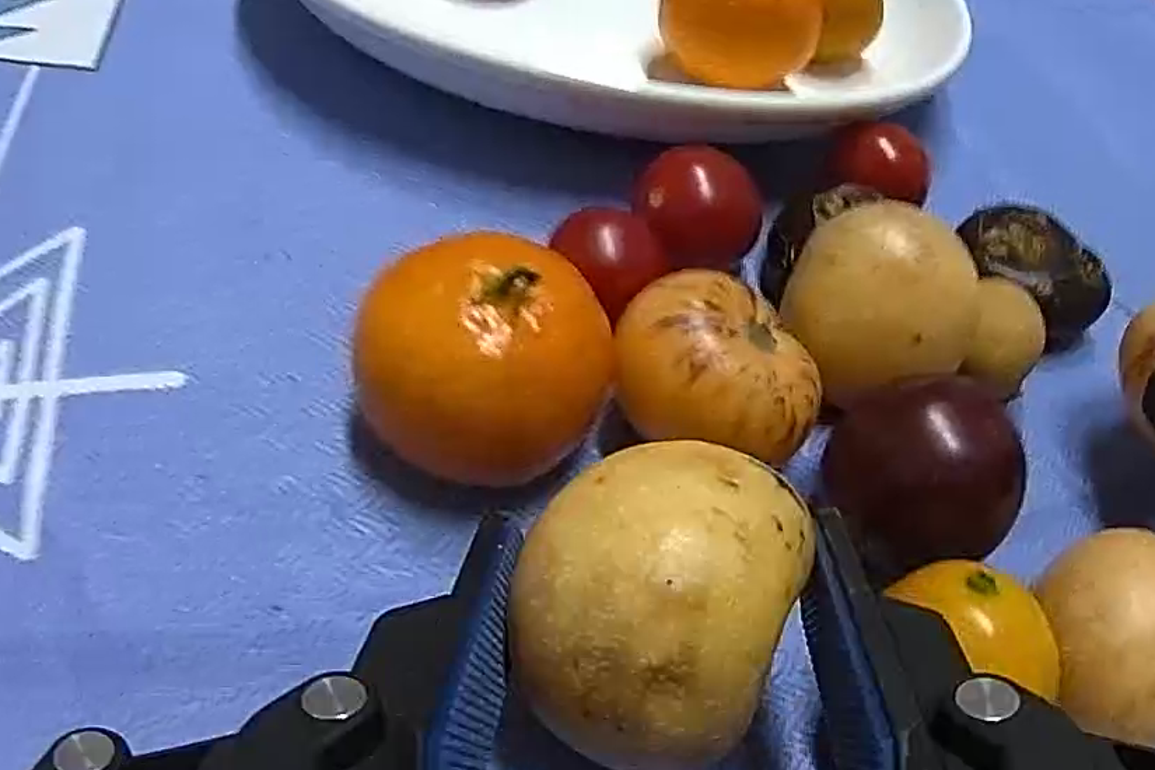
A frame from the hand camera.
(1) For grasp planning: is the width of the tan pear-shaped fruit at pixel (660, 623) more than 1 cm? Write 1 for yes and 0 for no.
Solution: 1
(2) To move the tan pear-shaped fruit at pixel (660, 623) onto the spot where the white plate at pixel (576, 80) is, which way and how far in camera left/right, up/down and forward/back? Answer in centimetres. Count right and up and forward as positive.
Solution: (-1.9, 8.9, 9.8)
